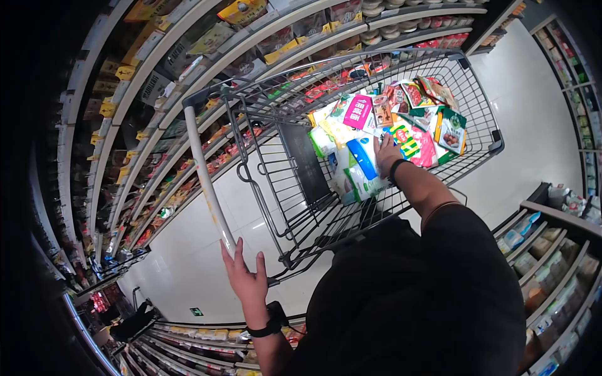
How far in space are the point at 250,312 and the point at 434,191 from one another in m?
0.432

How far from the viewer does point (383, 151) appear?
566 millimetres

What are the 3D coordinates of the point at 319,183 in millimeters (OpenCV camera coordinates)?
(-12, -37, 627)

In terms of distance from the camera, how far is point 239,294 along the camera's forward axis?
0.339m

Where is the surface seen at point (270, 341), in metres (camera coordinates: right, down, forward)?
(-0.113, 0.317, 0.314)

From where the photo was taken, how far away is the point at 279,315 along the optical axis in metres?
0.395

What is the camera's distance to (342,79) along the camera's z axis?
3.289ft

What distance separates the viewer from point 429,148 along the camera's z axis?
1.989 feet

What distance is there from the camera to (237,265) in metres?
0.358

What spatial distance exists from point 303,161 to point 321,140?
16.3 centimetres

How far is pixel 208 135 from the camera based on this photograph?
3.008ft

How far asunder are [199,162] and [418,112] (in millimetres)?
680

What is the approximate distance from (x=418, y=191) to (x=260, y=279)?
360 mm

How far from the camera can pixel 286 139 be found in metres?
0.549

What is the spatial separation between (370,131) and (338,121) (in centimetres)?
11.8

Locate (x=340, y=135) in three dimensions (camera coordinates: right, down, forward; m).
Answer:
(0.063, -0.208, 0.653)

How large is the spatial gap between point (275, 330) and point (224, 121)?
39.57 inches

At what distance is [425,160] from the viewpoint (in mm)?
615
